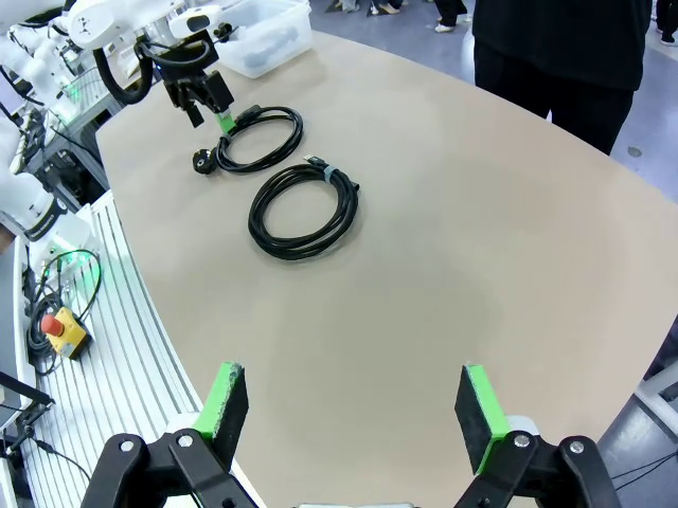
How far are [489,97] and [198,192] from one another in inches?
19.40

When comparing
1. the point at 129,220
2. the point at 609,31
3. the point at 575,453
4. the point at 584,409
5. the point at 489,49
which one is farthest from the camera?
the point at 489,49

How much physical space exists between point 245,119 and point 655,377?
1.300 metres

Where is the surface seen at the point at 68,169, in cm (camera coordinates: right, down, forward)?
(-177.9, -60.7, 199.2)

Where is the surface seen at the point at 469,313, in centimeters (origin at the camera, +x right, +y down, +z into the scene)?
(13.0, 5.2, 37.1)

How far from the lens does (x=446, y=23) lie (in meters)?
2.428

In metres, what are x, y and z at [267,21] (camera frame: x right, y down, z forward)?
(-0.148, -0.483, 0.651)

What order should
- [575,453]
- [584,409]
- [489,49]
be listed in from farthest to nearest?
[489,49] → [584,409] → [575,453]

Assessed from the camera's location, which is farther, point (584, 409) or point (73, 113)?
point (73, 113)

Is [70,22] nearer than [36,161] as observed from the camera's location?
Yes

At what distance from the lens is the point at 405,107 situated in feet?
1.880

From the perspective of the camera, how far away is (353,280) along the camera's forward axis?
425 mm

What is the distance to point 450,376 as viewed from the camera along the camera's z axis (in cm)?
34.3

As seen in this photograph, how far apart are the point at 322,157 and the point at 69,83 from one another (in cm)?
257.7

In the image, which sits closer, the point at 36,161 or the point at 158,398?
the point at 158,398

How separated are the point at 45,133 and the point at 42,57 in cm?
39.3

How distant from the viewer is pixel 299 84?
0.693 metres

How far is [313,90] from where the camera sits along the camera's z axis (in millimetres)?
663

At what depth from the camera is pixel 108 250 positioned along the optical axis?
802 millimetres

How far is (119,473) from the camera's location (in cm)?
7.1

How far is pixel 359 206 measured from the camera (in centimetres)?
48.0

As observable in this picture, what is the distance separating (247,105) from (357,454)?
0.643 m

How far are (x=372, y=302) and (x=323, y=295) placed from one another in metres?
0.056
